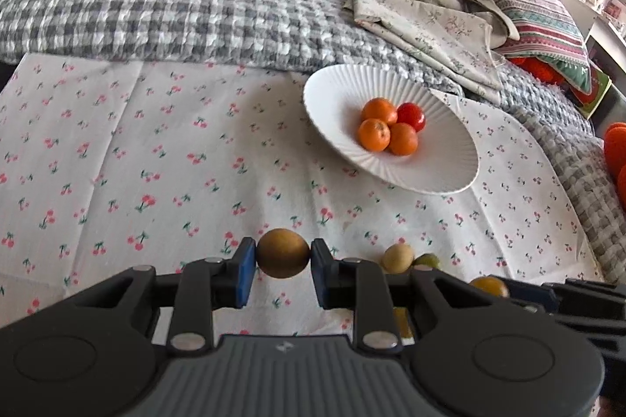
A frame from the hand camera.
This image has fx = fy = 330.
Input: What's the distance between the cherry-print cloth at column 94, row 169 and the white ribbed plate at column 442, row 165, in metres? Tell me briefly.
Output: It's about 0.360 m.
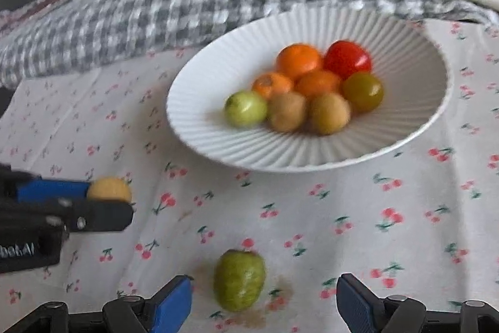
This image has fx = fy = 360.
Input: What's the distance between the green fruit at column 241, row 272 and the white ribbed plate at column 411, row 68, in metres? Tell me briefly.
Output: It's about 0.198 m.
